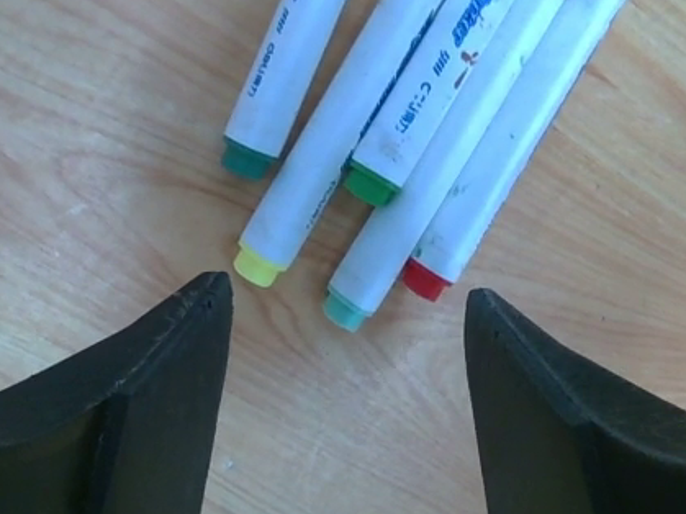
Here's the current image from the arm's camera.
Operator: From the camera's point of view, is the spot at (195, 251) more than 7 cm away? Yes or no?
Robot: yes
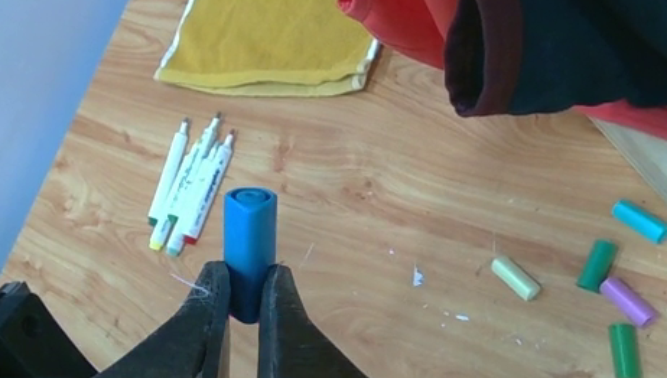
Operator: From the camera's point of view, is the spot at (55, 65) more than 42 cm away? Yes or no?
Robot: yes
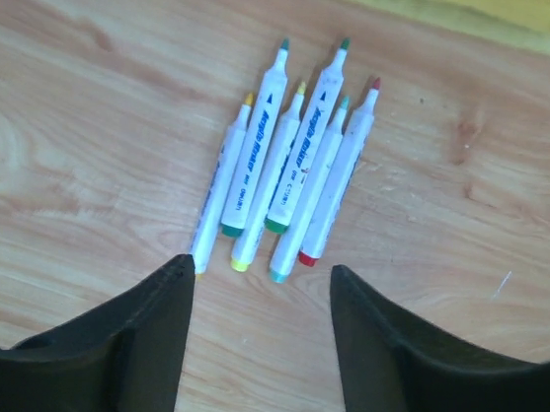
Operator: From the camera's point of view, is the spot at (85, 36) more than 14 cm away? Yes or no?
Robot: yes
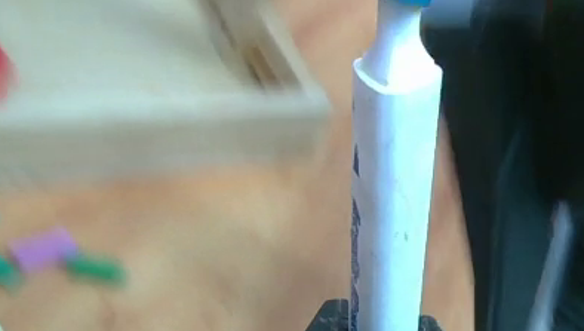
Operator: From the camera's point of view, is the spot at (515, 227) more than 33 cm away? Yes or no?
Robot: no
